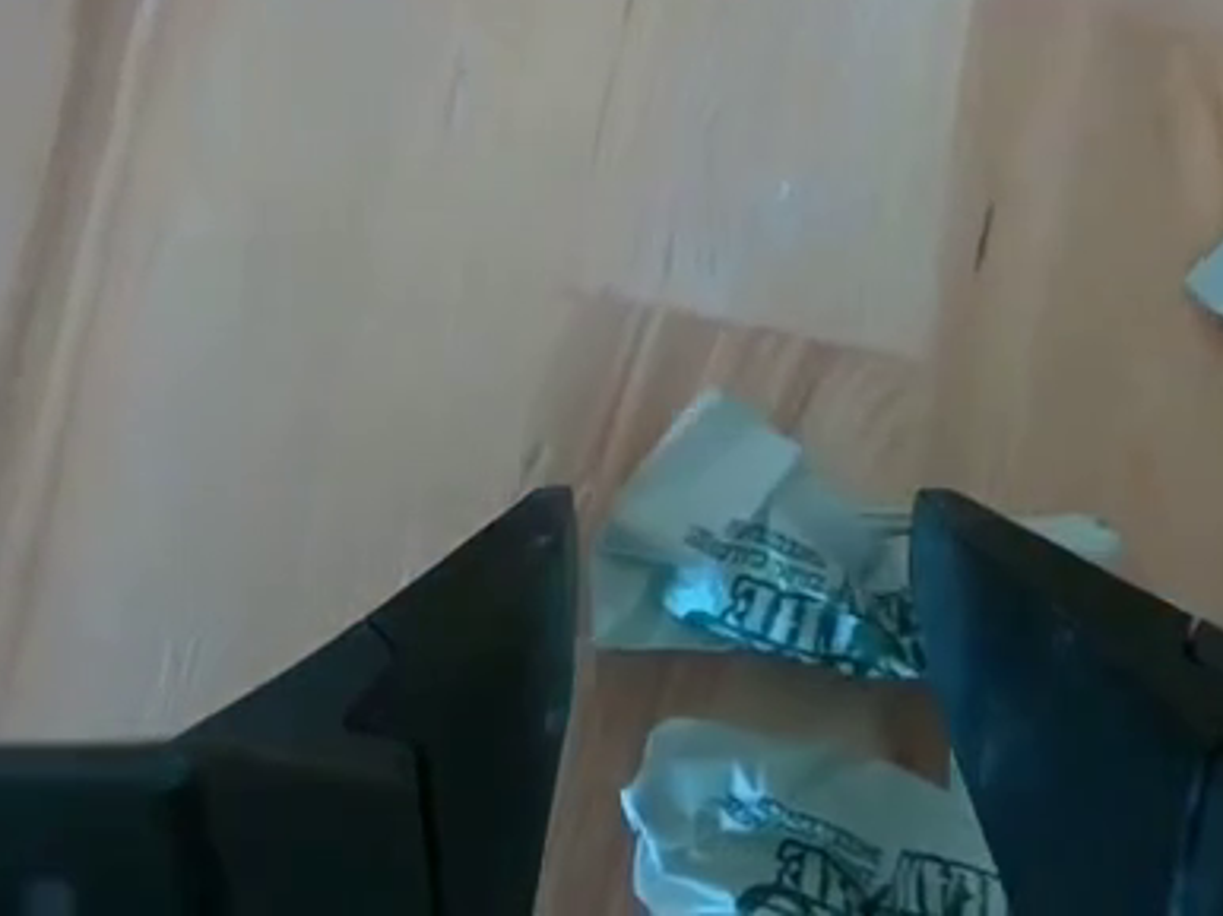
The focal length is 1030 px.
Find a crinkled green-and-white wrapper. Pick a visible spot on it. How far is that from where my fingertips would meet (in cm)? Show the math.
Where the fingertips would meet: pixel (750, 535), depth ≈ 11.0 cm
Crinkled green-and-white wrapper: pixel (749, 562), depth ≈ 10.6 cm
Forward = object depth - fingertip depth = 10.6 - 11.0 = -0.4 cm
Right of the fingertips ≈ 0.0 cm
Down from the fingertips ≈ 0.2 cm
Straight-line distance = sqrt(forward^2 + right^2 + down^2) = sqrt((-0.4)^2 + 0.0^2 + 0.2^2) = 0.4 cm
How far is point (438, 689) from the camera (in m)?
0.064
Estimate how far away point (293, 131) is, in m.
0.115
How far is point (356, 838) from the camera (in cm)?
4.7
